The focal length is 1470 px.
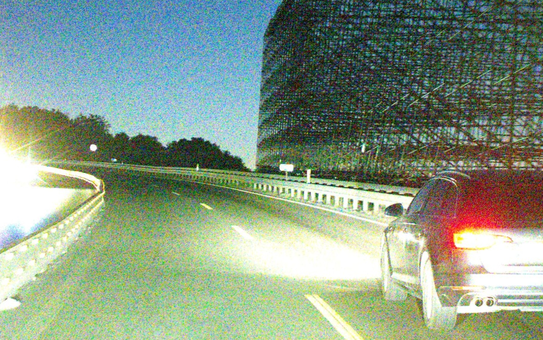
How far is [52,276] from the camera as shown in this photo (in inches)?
748

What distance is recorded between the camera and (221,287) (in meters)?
17.7

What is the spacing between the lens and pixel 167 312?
1470 centimetres

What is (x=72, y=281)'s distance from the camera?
1828cm

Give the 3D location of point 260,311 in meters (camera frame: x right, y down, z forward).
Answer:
(-0.11, 1.41, 14.86)

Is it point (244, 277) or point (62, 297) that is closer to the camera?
point (62, 297)

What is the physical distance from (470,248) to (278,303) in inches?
171

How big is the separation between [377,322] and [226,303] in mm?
2134

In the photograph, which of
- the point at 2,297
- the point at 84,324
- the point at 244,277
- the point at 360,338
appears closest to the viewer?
the point at 360,338

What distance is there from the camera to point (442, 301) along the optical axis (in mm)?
13242

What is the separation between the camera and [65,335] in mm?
12734

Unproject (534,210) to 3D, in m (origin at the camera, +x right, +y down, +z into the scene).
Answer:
(2.06, 0.32, 11.62)

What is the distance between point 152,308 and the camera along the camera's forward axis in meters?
15.1

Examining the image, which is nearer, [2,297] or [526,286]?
[526,286]

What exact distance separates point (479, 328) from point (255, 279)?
6915mm

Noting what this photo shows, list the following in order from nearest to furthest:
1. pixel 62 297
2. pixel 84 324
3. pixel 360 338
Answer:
pixel 360 338 → pixel 84 324 → pixel 62 297

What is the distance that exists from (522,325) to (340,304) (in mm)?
4601

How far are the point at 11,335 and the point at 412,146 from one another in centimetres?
5135

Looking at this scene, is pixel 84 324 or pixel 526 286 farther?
pixel 84 324

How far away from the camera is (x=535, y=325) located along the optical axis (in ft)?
39.8

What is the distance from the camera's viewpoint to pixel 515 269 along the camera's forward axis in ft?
37.8

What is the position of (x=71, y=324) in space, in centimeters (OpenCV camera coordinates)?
(-185, 142, 1363)

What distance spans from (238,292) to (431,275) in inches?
150
